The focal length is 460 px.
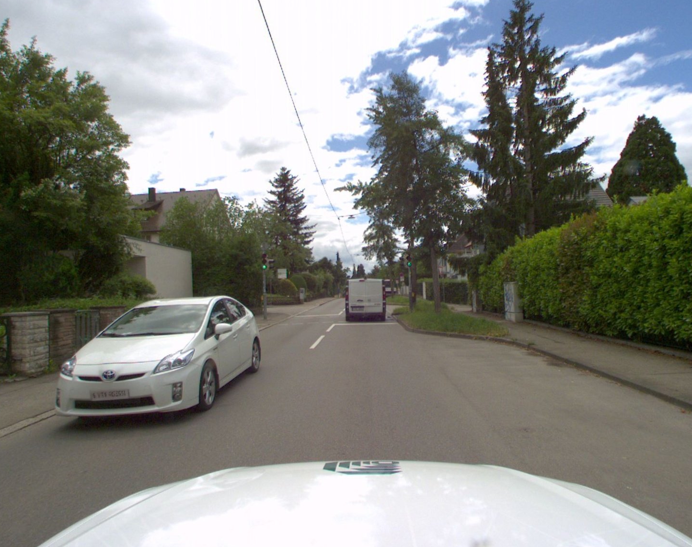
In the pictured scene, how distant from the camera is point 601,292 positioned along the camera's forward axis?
34.9 ft

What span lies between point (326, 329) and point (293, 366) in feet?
26.4

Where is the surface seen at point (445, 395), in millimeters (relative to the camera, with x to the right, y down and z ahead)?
(1396, 1685, 6431)

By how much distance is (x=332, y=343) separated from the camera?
12701mm

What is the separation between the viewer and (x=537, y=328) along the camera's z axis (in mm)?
14097

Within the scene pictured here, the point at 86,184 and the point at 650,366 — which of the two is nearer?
the point at 650,366

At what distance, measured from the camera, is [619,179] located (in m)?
72.9

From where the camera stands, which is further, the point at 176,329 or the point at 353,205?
the point at 353,205

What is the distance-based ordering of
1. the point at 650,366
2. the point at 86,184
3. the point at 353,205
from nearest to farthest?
1. the point at 650,366
2. the point at 86,184
3. the point at 353,205

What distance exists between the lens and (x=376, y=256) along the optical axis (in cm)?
4370

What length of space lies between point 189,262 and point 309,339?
14.5 metres

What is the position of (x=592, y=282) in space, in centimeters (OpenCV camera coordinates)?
(589, 21, 1100)

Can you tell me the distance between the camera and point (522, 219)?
70.8 feet

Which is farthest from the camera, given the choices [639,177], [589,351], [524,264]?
[639,177]

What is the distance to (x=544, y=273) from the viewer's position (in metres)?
13.9

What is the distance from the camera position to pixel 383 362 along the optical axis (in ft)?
30.3

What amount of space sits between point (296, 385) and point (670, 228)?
277 inches

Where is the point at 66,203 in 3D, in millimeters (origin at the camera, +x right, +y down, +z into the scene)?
(-7636, -1869, 12948)

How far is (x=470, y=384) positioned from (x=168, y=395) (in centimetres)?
439

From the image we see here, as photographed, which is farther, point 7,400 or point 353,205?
point 353,205

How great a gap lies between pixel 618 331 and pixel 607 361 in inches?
103

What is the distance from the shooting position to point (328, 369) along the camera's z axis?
28.3 feet

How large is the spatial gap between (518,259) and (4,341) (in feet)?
48.5
